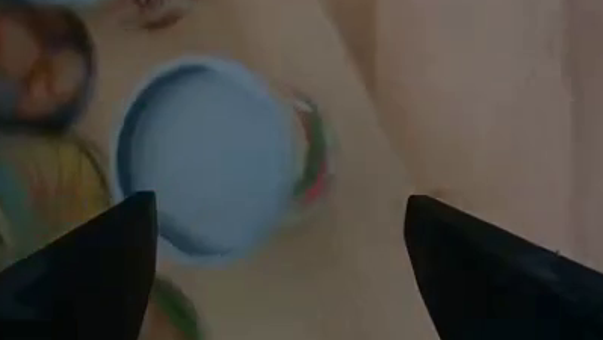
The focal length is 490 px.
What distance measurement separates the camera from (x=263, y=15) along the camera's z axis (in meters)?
0.202

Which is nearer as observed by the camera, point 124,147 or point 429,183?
point 124,147

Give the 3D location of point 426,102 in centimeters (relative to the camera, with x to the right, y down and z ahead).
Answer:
(8.0, -4.4, 32.4)

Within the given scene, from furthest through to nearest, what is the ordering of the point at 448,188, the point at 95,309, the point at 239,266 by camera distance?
the point at 448,188
the point at 239,266
the point at 95,309

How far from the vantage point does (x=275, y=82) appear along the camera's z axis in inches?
7.90

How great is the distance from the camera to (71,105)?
0.695 ft

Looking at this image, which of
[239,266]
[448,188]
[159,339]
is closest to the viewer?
[159,339]

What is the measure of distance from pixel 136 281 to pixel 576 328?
6.7 cm

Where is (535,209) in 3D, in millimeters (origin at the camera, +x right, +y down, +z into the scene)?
(138, 23, 310)

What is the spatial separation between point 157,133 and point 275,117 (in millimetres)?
42

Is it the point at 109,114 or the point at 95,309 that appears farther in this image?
the point at 109,114

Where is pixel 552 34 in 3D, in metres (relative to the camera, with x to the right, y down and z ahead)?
(0.149, -0.082, 0.305)

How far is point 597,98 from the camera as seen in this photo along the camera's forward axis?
0.983 feet

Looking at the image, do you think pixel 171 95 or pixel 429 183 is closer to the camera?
pixel 171 95

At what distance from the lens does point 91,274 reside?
0.219 ft

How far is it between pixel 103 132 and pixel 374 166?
0.406 feet

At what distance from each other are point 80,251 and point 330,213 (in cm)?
13.1

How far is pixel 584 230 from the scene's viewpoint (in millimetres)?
304

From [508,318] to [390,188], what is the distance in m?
0.111

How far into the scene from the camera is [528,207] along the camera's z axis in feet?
1.021

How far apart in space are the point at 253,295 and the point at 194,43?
111 millimetres

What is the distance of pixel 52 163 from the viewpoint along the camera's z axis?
18.5 centimetres

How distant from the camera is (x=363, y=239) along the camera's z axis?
192 millimetres
